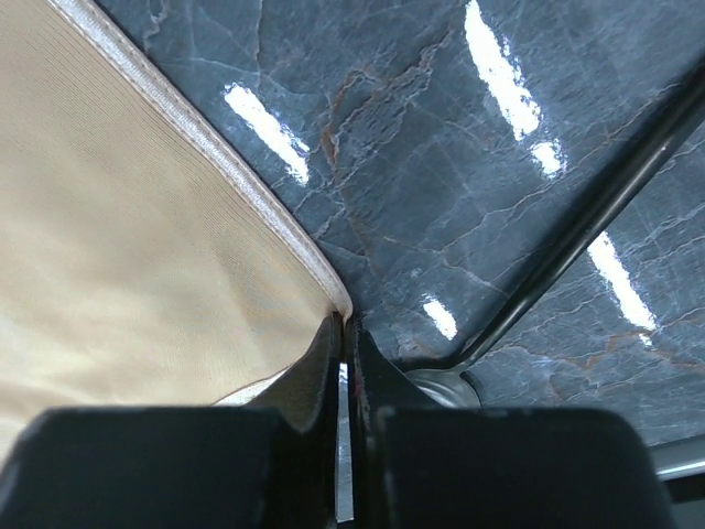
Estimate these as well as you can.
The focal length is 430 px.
**Question:** hey which is further back, point <579, 406> or point <441, 241>
**Answer:** point <579, 406>

**Question:** Judging from the image, how far is point <343, 97> from point <106, 331>? (Unit: inches) Round it. Digits only.
**Answer:** 5

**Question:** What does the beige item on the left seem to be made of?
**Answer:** Fabric

**Question:** In this picture, how far from the camera is the napkin seen at <122, 254>? (Unit: inches) Round it. Digits only.
**Answer:** 5

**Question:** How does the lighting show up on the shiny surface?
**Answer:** Bright white streaks of light are reflected in it.

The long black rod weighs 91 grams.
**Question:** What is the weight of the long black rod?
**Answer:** 91 grams

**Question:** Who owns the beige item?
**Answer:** Can't tell from the photo.

**Question:** What's the distance to point <106, 331> from the camera position? (Unit: inches) Round it. Digits only.
**Answer:** 6

